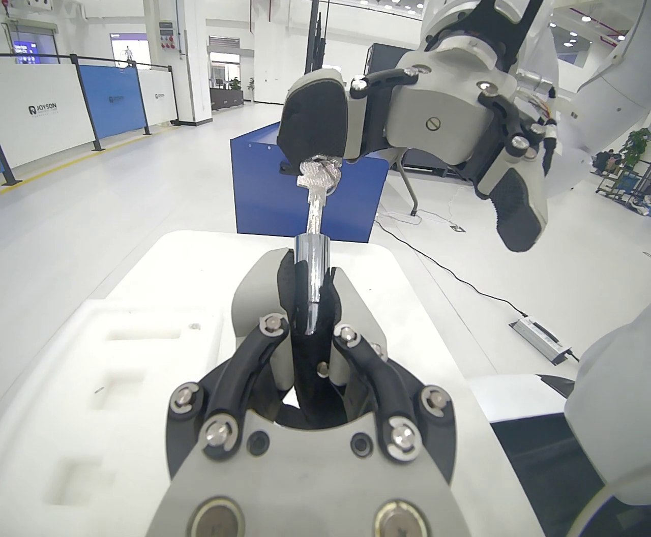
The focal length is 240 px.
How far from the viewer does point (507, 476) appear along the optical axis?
0.25 metres

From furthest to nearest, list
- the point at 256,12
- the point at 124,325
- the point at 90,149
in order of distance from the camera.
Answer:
the point at 256,12 > the point at 90,149 > the point at 124,325

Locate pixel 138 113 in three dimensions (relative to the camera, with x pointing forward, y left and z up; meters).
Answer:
(3.920, 2.944, 2.712)

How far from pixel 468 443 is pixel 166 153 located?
4.27m

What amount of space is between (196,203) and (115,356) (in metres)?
2.19

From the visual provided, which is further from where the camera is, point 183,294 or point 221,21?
point 221,21

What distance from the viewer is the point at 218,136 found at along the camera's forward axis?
4.61 metres

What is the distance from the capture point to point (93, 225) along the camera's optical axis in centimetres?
172.2

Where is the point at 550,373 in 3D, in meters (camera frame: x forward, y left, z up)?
(1.129, -1.195, -0.501)

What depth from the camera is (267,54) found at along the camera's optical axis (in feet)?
18.46

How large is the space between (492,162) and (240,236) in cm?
58.9

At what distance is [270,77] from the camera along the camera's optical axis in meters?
5.91

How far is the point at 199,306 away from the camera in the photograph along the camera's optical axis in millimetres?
384

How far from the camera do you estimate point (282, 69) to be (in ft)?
19.08

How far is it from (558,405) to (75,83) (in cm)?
497.7

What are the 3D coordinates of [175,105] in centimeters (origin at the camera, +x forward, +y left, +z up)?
(489.9, 284.5, 353.0)

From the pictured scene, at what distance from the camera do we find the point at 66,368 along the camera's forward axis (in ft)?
0.90

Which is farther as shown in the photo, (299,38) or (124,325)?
(299,38)

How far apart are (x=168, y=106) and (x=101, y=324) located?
6.13 m

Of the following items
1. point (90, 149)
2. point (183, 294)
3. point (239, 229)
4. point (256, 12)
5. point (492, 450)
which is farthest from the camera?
point (256, 12)

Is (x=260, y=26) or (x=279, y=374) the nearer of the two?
(x=279, y=374)

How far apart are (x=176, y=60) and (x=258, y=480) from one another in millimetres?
6515

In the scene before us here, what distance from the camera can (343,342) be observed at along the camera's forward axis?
3.32 inches
